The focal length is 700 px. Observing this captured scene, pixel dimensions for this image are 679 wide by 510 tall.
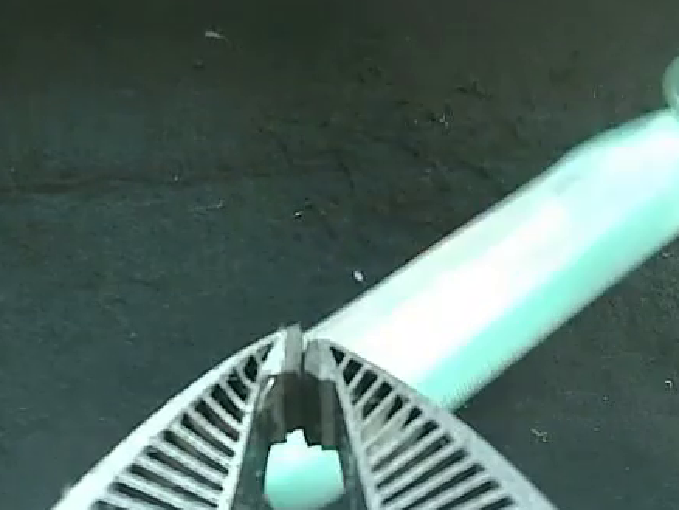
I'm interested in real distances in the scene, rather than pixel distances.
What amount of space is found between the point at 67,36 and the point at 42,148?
68 mm

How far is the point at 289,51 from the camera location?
0.438 metres

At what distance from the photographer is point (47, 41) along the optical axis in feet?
1.420

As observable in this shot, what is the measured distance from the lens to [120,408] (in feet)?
1.243

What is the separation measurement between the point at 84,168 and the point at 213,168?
2.96 inches

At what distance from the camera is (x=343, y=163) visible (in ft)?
1.396

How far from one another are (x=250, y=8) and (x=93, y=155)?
0.130 metres

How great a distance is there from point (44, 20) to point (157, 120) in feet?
0.290

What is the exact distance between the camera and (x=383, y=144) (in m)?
0.429

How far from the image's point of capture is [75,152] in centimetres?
42.9

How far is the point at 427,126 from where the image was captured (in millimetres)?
431

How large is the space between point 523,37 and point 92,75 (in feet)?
0.877

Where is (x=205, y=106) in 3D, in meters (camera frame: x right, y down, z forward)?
(-0.081, -0.090, 0.431)

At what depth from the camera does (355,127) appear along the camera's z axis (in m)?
0.431

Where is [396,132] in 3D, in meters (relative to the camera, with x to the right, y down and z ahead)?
(0.035, -0.075, 0.431)

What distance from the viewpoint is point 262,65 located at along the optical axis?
0.436 metres

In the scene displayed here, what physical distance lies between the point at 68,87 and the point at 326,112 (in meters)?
0.154

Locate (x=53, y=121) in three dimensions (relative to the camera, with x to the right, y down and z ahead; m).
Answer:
(-0.170, -0.079, 0.433)
